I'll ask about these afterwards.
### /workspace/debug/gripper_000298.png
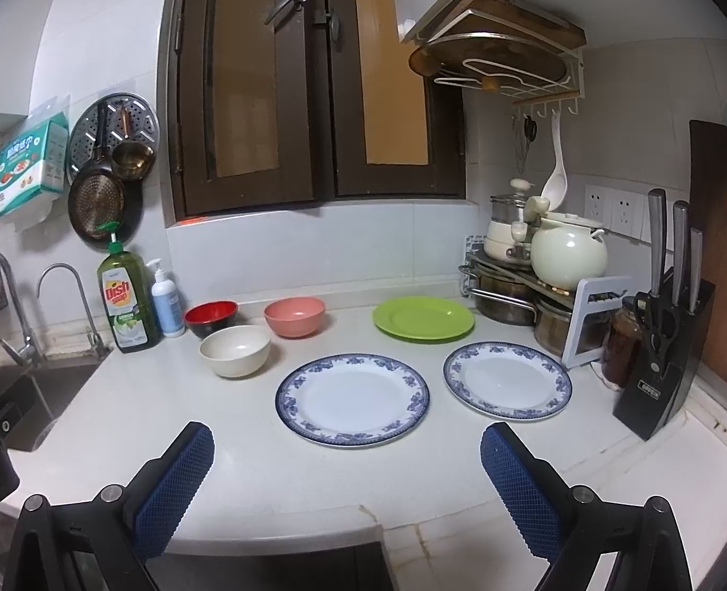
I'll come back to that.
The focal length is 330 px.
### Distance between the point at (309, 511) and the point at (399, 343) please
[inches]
15.4 inches.

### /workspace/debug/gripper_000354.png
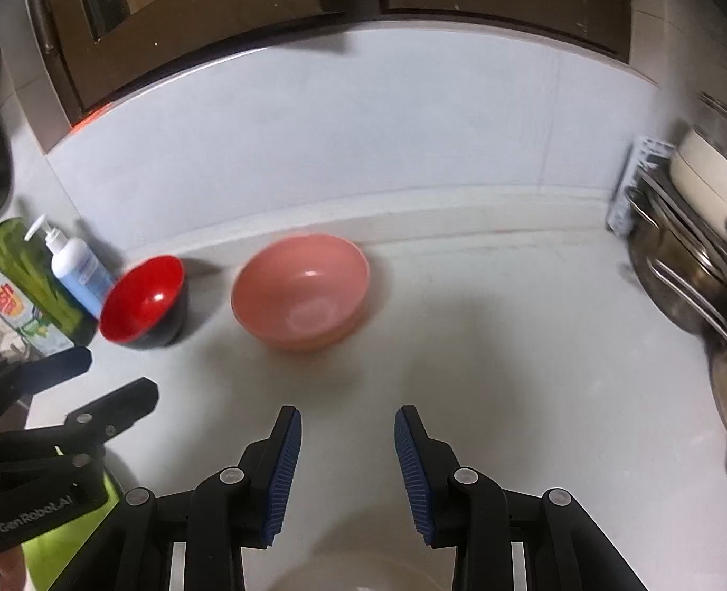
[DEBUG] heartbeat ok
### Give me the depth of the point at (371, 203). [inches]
14.1 inches.

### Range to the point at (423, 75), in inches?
10.0 inches.

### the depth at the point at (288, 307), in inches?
12.7 inches.

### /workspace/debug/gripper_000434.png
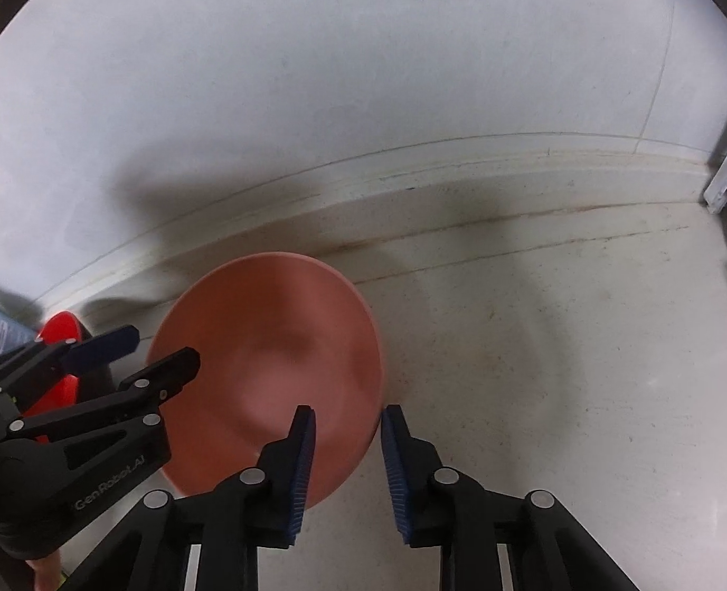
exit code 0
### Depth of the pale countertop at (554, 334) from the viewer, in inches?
6.8 inches.

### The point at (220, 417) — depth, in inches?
6.4 inches.

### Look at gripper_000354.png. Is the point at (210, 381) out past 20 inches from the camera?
Nope.

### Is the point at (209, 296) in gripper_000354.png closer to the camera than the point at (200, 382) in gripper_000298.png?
Yep.

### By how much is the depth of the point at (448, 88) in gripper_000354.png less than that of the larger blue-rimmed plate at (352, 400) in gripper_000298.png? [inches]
7.5 inches.

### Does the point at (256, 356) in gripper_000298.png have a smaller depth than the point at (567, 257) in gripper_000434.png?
Nope.

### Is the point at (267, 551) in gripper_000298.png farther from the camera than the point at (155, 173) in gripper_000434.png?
Yep.

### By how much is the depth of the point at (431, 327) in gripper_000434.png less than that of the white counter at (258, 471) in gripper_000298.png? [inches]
5.4 inches.

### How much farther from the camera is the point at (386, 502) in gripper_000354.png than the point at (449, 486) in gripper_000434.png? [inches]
5.5 inches.

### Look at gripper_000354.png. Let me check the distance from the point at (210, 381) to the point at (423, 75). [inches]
14.3 inches.

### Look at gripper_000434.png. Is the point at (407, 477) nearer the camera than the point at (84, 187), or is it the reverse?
The point at (407, 477).

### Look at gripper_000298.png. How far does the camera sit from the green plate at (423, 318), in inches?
28.4 inches.

